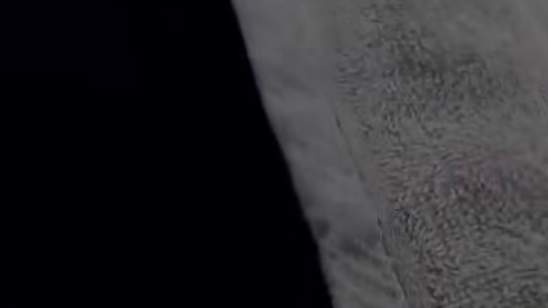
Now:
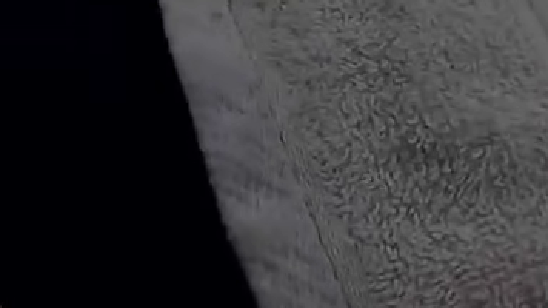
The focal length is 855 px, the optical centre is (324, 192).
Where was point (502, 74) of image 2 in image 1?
[484, 13]
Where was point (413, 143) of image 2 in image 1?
[412, 60]
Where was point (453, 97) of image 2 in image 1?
[445, 28]
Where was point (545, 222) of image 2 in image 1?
[514, 124]
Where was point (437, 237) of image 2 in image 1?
[429, 130]
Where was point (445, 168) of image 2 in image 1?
[436, 79]
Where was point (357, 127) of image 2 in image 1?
[369, 46]
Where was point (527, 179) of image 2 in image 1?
[500, 92]
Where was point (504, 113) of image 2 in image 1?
[485, 43]
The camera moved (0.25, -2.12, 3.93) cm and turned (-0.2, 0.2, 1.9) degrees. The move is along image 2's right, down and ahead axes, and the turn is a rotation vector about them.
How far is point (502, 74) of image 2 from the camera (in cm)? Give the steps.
Same point in image 1: (484, 13)
Lens distortion: too large to triangulate
Depth: about 15.1 cm
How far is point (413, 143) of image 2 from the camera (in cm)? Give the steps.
Same point in image 1: (412, 60)
Lens distortion: small
Corrected for the turn = (412, 60) rotated by (0.2, -0.2, -1.9) degrees = (405, 54)
Parallax in y = 54 - 143 = -89 px
Pixels from centre = 54 - 192 = -138 px
Depth = (focal length * move down - pixels from centre * move ahead) / parallax = (855 * (-2.12) - (-138) * 3.93) / (-89) = (-1812.6 - (-542.34)) / (-89) = -1270.26 / (-89) = 14.3 cm
